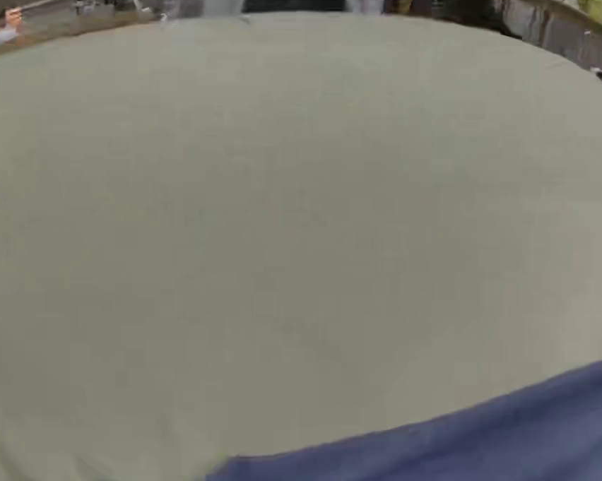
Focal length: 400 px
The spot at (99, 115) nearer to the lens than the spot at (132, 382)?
nope

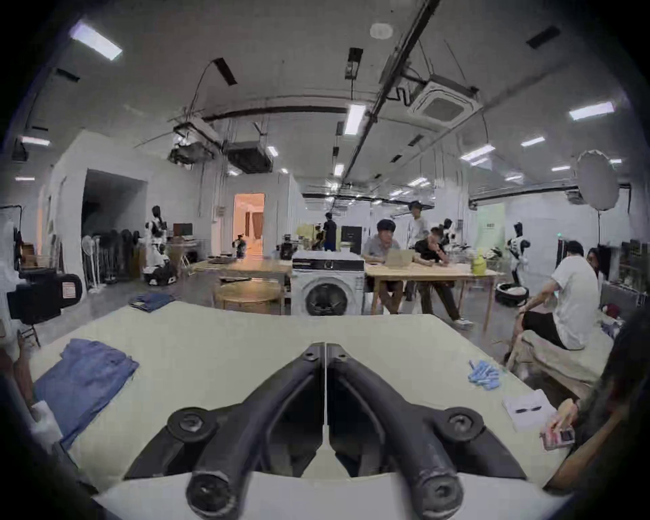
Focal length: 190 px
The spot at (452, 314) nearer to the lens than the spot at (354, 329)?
nope

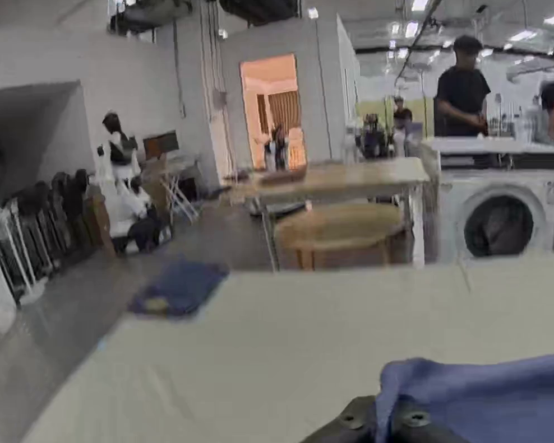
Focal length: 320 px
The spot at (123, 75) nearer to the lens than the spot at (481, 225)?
nope

